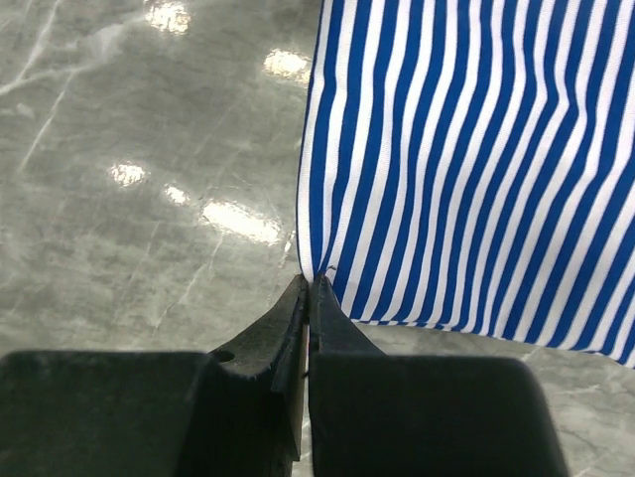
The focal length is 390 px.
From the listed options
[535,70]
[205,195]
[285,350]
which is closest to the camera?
[285,350]

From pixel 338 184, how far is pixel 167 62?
98 millimetres

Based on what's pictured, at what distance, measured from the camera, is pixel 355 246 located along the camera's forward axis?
187 mm

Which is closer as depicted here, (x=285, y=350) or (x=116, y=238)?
(x=285, y=350)

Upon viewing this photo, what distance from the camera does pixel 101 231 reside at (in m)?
0.202

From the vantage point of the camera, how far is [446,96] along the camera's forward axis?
170 mm

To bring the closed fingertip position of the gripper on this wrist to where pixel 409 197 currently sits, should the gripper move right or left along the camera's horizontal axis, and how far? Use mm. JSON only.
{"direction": "right", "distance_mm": 44}

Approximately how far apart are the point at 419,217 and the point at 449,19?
0.279 ft

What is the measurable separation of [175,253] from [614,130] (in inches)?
8.41

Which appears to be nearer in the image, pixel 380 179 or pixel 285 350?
pixel 285 350

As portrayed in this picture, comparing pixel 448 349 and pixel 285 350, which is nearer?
pixel 285 350

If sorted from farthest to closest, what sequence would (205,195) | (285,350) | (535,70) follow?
(205,195) > (535,70) > (285,350)

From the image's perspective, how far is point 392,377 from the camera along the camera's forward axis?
0.033 meters

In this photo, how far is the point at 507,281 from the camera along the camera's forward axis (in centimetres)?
19.1

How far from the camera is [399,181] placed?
17.9cm

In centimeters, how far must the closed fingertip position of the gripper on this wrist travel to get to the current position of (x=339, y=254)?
4.2

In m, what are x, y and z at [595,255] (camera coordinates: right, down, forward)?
(0.128, 0.009, 0.183)

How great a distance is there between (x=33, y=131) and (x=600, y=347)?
30.3 centimetres

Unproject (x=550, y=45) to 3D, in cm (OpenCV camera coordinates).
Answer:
(9.5, -8.1, 16.3)

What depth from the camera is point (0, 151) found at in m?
0.195

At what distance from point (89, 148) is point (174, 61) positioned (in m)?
0.061

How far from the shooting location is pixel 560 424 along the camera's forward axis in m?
0.208

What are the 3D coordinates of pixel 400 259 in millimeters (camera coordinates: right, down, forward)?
(36, 11, 188)

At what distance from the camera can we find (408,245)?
0.611 feet

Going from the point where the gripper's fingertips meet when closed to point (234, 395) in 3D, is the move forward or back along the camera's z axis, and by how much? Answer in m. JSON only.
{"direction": "back", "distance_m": 0.105}

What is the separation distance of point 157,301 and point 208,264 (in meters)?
0.037

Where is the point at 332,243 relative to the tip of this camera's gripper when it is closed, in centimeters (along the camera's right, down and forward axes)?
(0.9, -1.5, 3.8)
